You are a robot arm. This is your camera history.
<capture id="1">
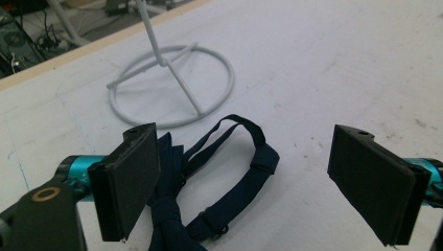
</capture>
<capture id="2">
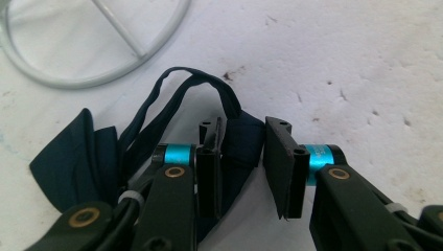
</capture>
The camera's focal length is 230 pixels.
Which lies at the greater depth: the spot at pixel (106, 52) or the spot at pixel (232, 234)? the spot at pixel (106, 52)
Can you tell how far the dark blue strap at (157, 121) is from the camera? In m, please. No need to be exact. approximately 0.12 meters
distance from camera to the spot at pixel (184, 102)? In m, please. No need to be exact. approximately 0.12 meters
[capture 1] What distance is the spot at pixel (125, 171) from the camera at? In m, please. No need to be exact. approximately 0.07 meters
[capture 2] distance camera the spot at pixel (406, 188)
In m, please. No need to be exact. approximately 0.10 meters
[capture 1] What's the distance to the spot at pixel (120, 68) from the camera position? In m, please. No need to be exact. approximately 0.28 meters
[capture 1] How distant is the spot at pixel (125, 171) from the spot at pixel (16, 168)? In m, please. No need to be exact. approximately 0.19 meters
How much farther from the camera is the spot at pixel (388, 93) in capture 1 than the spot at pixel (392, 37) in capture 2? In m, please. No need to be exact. 0.11 meters
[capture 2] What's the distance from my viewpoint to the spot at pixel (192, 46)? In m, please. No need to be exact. approximately 0.13 meters
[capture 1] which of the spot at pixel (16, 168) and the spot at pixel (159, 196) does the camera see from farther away the spot at pixel (16, 168)
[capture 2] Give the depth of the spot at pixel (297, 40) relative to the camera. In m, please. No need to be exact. approximately 0.12 meters
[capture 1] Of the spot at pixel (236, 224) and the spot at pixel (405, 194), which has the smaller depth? the spot at pixel (405, 194)
